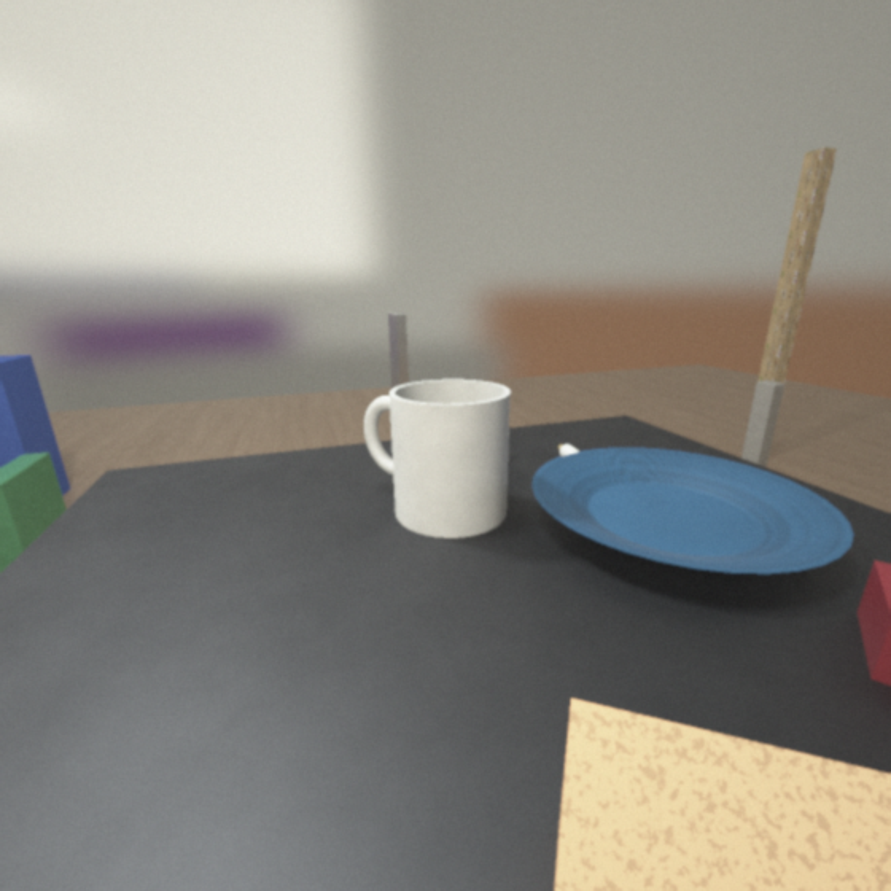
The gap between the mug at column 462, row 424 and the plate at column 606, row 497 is 1.6 centimetres.
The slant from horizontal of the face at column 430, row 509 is 90 deg.
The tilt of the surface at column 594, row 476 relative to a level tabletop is 24 deg.
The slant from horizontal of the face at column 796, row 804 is 49 deg.
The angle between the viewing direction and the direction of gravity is 71 deg.
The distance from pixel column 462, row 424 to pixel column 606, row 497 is 12.8 centimetres.
